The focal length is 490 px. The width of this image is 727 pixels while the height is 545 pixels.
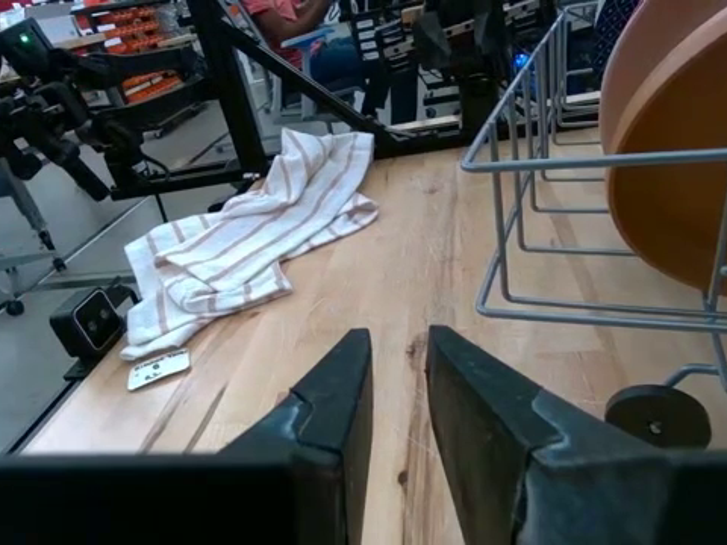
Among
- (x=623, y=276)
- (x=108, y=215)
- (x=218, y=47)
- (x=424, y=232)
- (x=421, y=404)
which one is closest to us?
(x=421, y=404)

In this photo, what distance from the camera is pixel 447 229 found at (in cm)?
51.6

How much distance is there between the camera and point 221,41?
27.92 inches

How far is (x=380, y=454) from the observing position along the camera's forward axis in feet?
0.945

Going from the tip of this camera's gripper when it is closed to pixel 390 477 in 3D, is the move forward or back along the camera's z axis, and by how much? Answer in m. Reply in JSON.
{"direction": "forward", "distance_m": 0.165}

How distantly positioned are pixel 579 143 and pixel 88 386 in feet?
2.112

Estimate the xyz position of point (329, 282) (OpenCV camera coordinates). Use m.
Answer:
(-0.033, 0.009, 0.470)

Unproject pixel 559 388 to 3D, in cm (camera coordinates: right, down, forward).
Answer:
(12.0, 7.1, 30.4)

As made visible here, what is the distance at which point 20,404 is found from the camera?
1.701 metres

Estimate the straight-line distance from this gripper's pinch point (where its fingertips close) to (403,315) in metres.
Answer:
0.293

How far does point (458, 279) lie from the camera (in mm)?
432

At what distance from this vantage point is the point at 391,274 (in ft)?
1.505

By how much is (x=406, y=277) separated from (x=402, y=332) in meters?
0.080

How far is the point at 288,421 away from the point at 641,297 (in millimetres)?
366

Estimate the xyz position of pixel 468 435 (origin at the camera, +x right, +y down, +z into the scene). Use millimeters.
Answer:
(17, 27, 82)

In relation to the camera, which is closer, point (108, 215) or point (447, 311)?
point (447, 311)

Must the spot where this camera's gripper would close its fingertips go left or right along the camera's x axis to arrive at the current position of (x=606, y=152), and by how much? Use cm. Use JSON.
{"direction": "right", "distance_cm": 12.3}

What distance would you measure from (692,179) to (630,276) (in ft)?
0.479

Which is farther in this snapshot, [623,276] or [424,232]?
[424,232]

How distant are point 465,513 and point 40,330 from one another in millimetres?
2544

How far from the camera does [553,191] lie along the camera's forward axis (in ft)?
1.791

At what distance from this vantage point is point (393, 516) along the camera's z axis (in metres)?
0.254

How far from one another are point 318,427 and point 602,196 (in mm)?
530

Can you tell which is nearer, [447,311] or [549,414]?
[549,414]

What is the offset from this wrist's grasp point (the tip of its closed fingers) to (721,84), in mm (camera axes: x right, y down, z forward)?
(147, -100, 104)

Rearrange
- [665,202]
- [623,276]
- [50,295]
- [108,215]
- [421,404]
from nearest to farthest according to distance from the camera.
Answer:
1. [665,202]
2. [421,404]
3. [623,276]
4. [50,295]
5. [108,215]

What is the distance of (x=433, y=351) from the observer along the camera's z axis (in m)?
0.102
